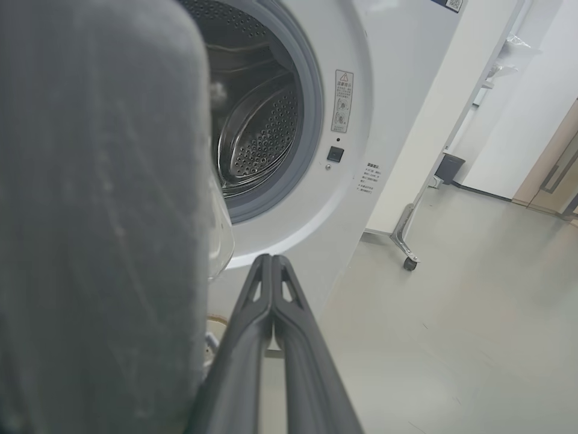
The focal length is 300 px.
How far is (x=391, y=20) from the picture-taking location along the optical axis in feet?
1.13

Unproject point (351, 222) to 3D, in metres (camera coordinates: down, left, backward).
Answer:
(0.008, -0.095, -0.463)

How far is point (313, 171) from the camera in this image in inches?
17.12

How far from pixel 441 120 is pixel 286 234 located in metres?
0.75

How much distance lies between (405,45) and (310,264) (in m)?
0.33

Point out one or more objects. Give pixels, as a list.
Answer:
- blurred door (49, 211)

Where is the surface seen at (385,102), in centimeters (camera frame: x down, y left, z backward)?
(-14.9, -12.5, -39.0)

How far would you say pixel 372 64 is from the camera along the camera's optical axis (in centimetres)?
36.7

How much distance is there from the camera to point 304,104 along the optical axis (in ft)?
1.26

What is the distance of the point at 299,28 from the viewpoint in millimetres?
342

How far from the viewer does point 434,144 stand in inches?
39.01

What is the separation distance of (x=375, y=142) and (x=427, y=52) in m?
0.12

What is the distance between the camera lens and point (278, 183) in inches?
17.09

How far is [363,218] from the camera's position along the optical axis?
46.3 cm
